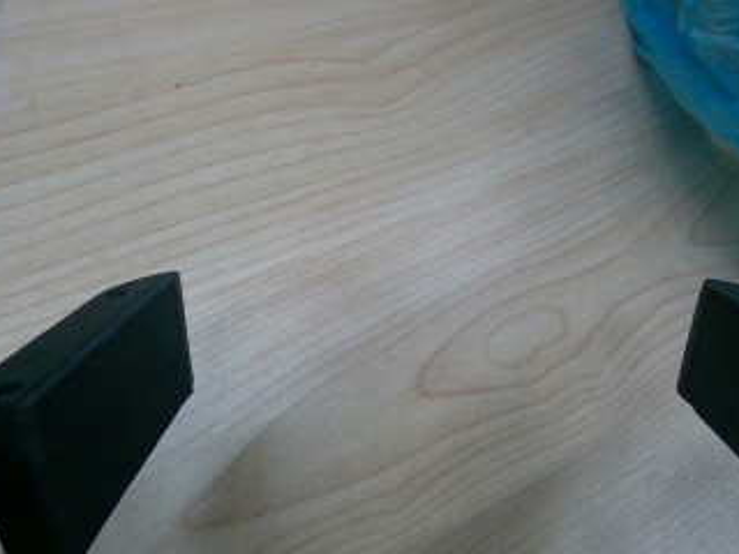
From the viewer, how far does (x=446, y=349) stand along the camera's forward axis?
0.411 feet

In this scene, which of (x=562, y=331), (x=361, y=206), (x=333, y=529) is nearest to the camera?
(x=333, y=529)

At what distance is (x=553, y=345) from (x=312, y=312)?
0.062m

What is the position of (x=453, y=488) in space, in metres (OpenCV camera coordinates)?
(0.018, 0.046, 0.107)

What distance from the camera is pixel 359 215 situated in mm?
148

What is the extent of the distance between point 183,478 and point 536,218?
116 millimetres

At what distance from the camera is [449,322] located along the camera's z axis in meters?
0.129

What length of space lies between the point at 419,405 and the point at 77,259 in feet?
0.322

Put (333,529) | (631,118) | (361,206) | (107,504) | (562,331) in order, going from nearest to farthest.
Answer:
(107,504), (333,529), (562,331), (361,206), (631,118)

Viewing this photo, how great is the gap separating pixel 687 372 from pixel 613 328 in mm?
41

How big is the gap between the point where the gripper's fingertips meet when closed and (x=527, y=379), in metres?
0.032

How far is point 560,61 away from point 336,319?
0.142m

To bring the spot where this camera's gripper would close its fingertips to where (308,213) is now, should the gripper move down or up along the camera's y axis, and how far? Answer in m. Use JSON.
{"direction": "up", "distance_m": 0.026}

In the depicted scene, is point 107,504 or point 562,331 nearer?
point 107,504

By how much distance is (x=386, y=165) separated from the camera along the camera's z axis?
0.520ft

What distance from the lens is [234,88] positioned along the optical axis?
0.577 ft

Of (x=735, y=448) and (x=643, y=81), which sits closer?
(x=735, y=448)

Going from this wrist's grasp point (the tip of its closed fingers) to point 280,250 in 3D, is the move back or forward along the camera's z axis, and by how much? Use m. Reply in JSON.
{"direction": "forward", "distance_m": 0.027}

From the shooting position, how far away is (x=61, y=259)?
13.6cm

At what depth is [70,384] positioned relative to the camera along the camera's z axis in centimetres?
6.1

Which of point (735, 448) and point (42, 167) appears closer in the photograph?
point (735, 448)

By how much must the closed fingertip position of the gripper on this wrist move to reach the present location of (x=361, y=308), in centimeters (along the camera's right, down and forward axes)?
(-1.6, 0.1, 1.8)

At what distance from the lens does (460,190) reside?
15.4 cm

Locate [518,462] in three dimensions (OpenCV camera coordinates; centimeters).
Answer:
(3.3, 4.2, 11.1)

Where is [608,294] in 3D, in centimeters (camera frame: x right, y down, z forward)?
(6.6, 0.5, 13.5)

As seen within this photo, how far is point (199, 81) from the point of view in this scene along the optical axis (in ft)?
0.581
